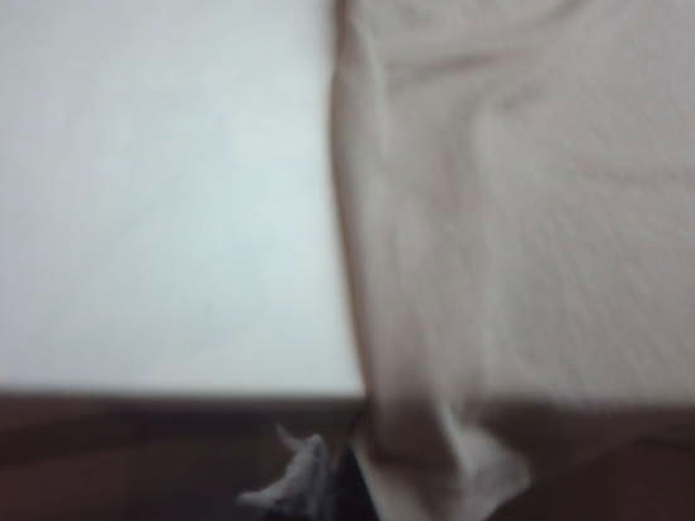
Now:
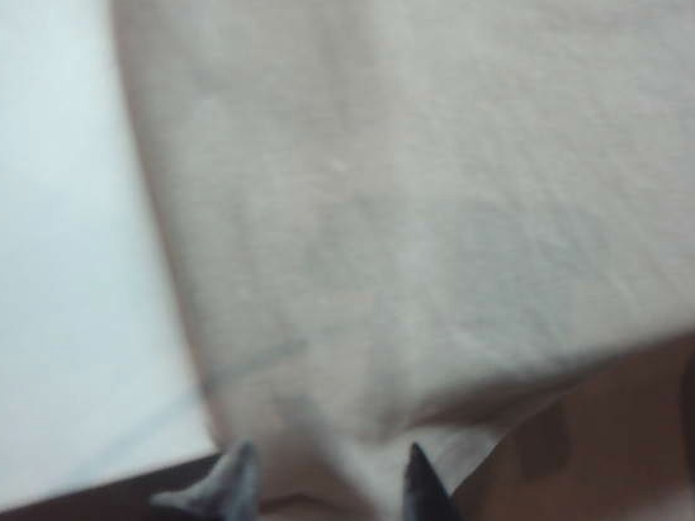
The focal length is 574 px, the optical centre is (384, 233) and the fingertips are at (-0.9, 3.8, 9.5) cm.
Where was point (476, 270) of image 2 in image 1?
[530, 320]
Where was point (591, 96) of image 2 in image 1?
[611, 224]
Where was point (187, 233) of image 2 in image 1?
[363, 249]
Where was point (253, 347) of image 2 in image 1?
[394, 327]
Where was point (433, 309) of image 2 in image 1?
[502, 338]
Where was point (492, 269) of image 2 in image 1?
[541, 322]
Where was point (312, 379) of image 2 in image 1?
[428, 357]
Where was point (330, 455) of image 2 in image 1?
[435, 414]
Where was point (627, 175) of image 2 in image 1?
[636, 282]
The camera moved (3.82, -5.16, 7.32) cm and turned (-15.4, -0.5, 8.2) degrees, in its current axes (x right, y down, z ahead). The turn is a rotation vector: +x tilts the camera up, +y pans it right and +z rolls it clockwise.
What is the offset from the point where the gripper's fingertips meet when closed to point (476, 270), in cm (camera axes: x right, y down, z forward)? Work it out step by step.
In image 1: (530, 320)
Lens distortion: small
Corrected for the turn = (530, 320) rotated by (15.4, 0.5, -8.2) degrees = (535, 143)
Parallax in y = 143 - 270 = -127 px
Pixels from centre = 143 - 233 = -90 px
Depth = (focal length * move down - pixels from centre * move ahead) / parallax = (574 * (-5.16) - (-90) * 7.32) / (-127) = (-2961.84 - (-658.8)) / (-127) = -2303.04 / (-127) = 18.1 cm
Right of the camera = (x - centre x) * depth / focal length = (476 - 384) * 18.1 / 574 = 2.9 cm
Down from the camera = (y - centre y) * depth / focal length = (270 - 233) * 18.1 / 574 = 1.2 cm
Offset = (right, down, depth) - fingertips = (2.9, 1.2, 18.1) - (-0.9, 3.8, 9.5) = (3.8, -2.6, 8.6) cm
Between the fingers? no
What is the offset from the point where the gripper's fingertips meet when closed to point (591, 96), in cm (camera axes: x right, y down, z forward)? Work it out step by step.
In image 1: (611, 224)
Lens distortion: small
Corrected for the turn = (611, 224) rotated by (15.4, 0.5, -8.2) degrees = (613, 30)
Parallax in y = 30 - 96 = -66 px
Pixels from centre = 30 - 233 = -203 px
Depth = (focal length * move down - pixels from centre * move ahead) / parallax = (574 * (-5.16) - (-203) * 7.32) / (-66) = (-2961.84 - (-1485.96)) / (-66) = -1475.88 / (-66) = 22.4 cm
Right of the camera = (x - centre x) * depth / focal length = (591 - 384) * 22.4 / 574 = 8.1 cm
Down from the camera = (y - centre y) * depth / focal length = (96 - 233) * 22.4 / 574 = -5.3 cm
Offset = (right, down, depth) - fingertips = (8.1, -5.3, 22.4) - (-0.9, 3.8, 9.5) = (9.0, -9.1, 12.9) cm
Between the fingers? no
